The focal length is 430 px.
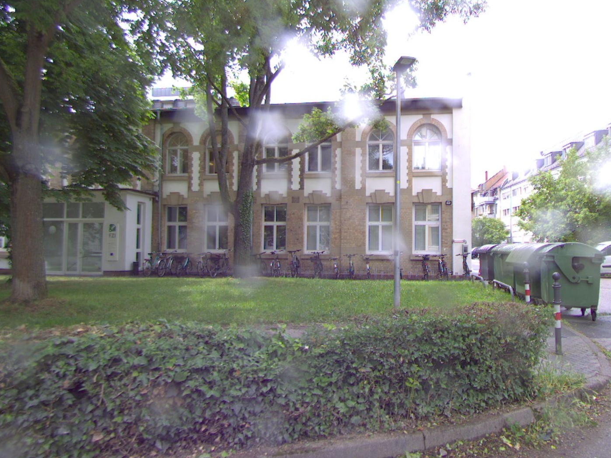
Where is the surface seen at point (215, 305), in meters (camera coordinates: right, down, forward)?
(-1.71, 1.40, 8.40)

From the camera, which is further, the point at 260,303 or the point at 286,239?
the point at 286,239

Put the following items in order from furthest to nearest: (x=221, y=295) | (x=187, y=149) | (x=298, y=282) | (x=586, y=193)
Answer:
(x=586, y=193)
(x=187, y=149)
(x=298, y=282)
(x=221, y=295)

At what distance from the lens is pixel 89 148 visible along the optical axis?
13.8 metres

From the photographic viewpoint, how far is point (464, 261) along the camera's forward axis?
18040 mm

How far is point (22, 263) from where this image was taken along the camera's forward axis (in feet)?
26.5

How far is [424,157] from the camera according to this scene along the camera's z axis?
19267mm

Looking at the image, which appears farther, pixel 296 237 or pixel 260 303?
pixel 296 237

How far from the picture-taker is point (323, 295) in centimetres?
973

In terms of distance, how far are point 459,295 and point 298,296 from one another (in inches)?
150

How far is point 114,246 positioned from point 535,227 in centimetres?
2865

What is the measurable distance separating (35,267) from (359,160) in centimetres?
1412

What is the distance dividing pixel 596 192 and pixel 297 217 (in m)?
21.9

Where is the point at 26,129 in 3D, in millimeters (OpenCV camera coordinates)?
(-4934, -1694, 8062)

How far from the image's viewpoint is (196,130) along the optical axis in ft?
70.2

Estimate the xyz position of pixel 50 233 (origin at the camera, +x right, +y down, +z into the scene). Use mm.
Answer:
(-12741, 218, 22703)

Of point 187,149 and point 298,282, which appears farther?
point 187,149

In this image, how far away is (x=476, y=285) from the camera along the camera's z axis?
39.6ft

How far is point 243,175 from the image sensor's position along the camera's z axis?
48.3 ft

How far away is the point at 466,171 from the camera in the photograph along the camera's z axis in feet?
60.6

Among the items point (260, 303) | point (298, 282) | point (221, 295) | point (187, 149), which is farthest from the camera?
point (187, 149)

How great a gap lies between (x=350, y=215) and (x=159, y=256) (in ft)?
28.1

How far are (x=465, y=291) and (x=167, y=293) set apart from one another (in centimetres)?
712
